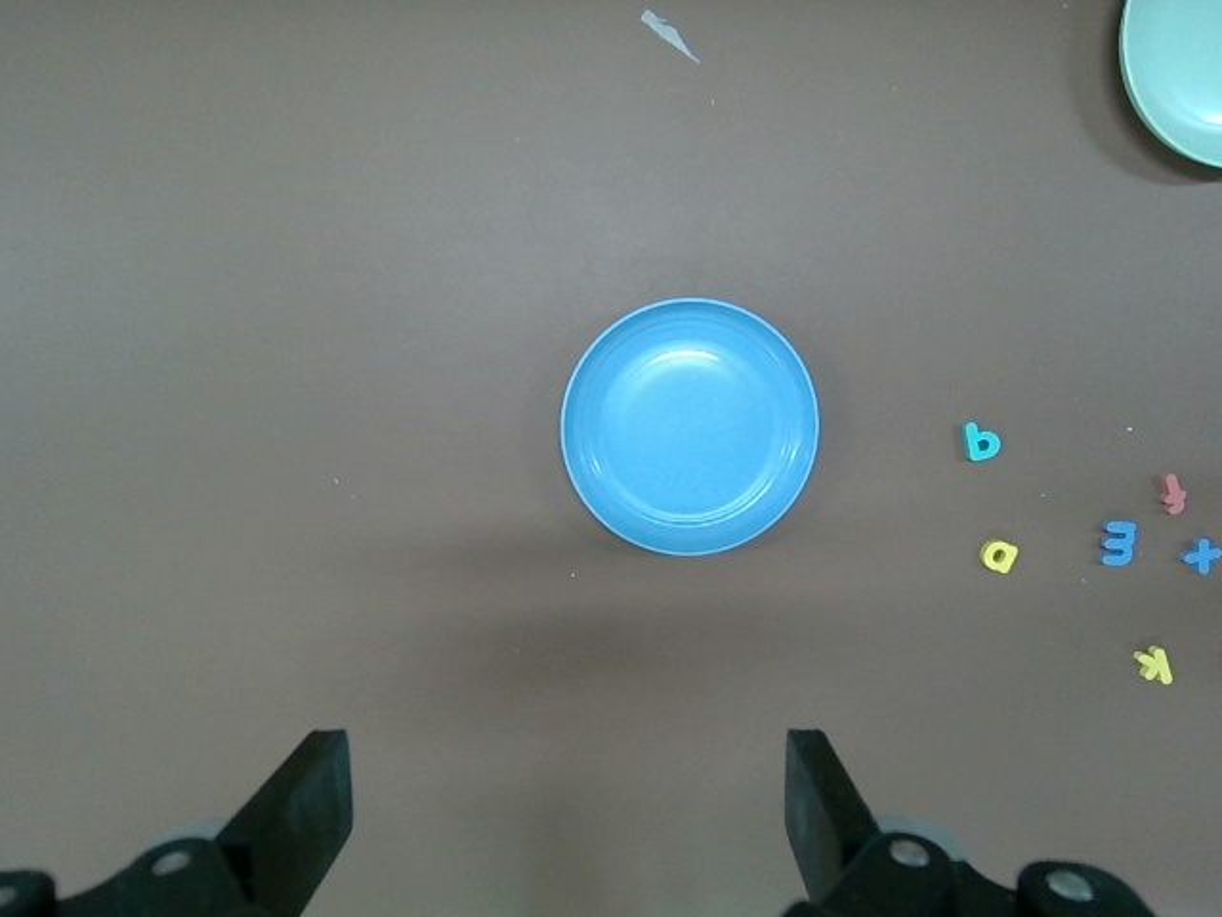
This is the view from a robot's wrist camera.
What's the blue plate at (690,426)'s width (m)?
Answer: Approximately 0.196 meters.
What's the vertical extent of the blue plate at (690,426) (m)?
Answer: It stands 0.020 meters high.
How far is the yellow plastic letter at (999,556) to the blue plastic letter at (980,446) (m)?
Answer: About 0.095 meters.
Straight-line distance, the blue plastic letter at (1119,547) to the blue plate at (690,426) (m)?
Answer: About 0.366 meters, straight-line.
